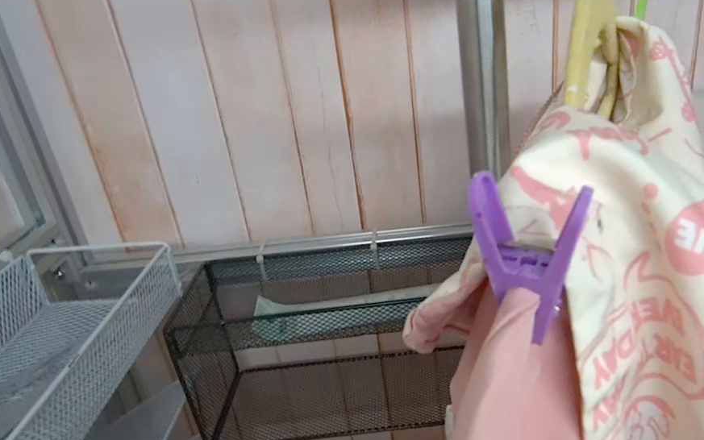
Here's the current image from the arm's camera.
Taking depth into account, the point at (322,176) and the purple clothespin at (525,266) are 44.4 cm apart.
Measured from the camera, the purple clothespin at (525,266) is 13.0 cm away.
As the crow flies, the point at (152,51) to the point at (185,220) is 15.2 cm.
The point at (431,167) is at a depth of 55.3 cm.
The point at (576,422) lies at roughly 14.2 cm from the camera.
